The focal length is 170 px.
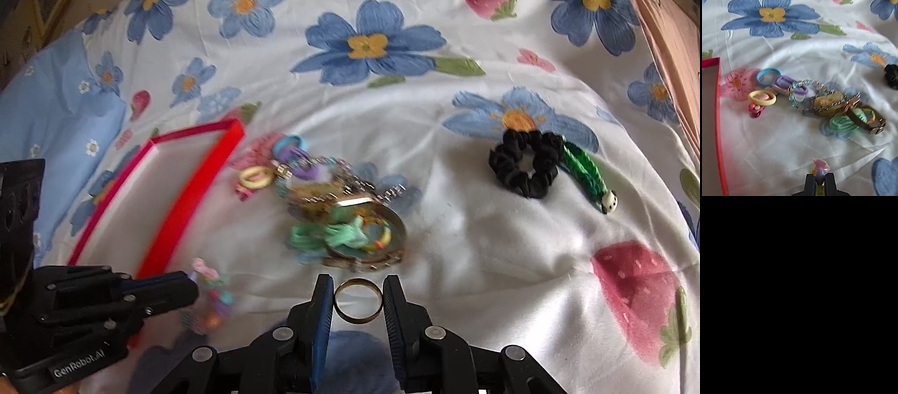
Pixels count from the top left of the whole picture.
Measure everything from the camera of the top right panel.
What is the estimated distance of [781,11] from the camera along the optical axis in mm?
502

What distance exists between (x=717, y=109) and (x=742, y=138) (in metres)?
0.047

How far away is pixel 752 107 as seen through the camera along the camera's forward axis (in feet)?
0.741

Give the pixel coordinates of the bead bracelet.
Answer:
(819,176)

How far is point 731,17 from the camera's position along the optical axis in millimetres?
458

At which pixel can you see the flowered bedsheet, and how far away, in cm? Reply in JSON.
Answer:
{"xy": [844, 140], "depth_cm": 20.9}

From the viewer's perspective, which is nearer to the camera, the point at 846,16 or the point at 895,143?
the point at 895,143

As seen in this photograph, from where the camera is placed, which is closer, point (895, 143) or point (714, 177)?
point (714, 177)

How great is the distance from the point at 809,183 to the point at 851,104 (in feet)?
0.513

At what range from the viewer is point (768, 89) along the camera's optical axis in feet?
0.856

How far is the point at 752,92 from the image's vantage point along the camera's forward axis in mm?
241

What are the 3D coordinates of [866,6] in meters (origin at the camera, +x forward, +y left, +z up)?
(0.626, -0.264, 0.410)

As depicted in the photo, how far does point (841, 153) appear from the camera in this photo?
19.4 cm

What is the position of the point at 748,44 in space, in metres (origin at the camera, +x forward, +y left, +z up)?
(0.362, 0.115, 0.122)

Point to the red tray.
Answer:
(715, 124)

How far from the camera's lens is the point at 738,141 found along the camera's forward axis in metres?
0.193

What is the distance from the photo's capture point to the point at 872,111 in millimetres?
245

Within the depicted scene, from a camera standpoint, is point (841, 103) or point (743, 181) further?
point (841, 103)

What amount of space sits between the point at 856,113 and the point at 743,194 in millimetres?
172
